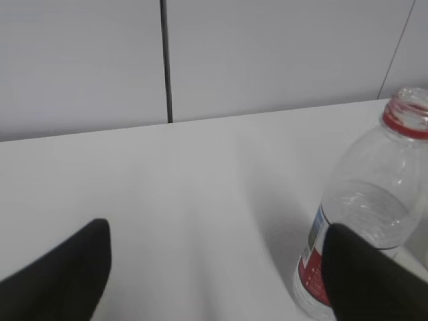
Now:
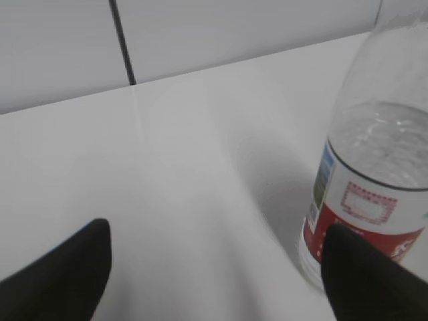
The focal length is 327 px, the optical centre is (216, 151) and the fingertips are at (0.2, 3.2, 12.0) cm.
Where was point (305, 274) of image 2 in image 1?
[296, 300]
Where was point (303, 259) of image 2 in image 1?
[295, 288]
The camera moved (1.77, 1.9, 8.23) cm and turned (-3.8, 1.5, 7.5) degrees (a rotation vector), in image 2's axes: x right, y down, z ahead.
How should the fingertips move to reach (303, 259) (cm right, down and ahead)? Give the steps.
In image 1: (295, 288)
Lens distortion: small
With the camera's turn undone = (295, 288) rotated by (3.8, -1.5, -7.5) degrees = (300, 252)
Parallax in y = 252 − 259 = -7 px, too small to triangulate
Depth by eye ≈ 24.4 cm
Right of the camera = (x − centre x) × depth ÷ focal length = (303 − 216) × 24.4 ÷ 327 = 6.5 cm
Down from the camera = (y − centre y) × depth ÷ focal length = (259 − 151) × 24.4 ÷ 327 = 8.1 cm
From the fingertips = (right, down, depth) − fingertips = (6.5, 8.1, 24.4) − (0.2, 3.2, 12.0) = (6.3, 4.9, 12.4) cm
Between the fingers? no
